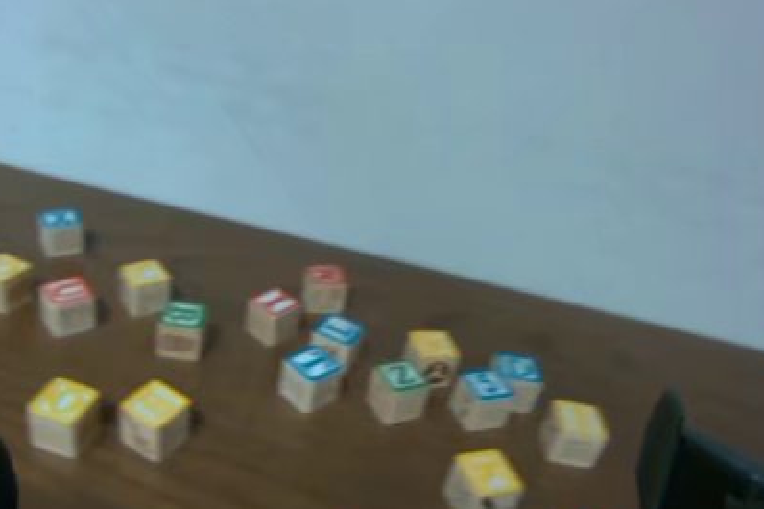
- In a per-half count of items, which half's total, right or left, does the cube @ (x=156, y=410) not add to?
- Right
- If the yellow block @ (x=66, y=398) were pushed directly away from the centre of the photo, which way would it move in the image, left or right?
- Left
